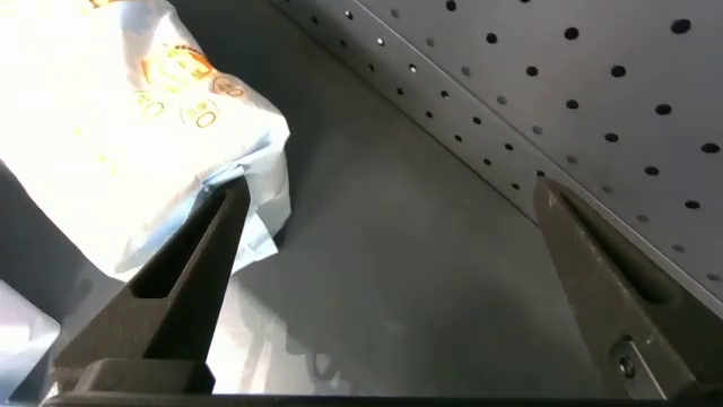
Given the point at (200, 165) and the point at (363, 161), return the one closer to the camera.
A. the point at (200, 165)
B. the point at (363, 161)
A. the point at (200, 165)
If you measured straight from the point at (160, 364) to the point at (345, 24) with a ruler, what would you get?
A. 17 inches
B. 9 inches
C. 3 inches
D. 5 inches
B. 9 inches
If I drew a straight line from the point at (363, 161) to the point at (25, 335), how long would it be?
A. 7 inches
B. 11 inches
A. 7 inches
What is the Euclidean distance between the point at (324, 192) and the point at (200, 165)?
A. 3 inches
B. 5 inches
B. 5 inches
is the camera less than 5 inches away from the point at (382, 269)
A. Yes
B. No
B. No
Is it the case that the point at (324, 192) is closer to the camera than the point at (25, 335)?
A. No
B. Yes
A. No
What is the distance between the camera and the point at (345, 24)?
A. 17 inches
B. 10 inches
B. 10 inches
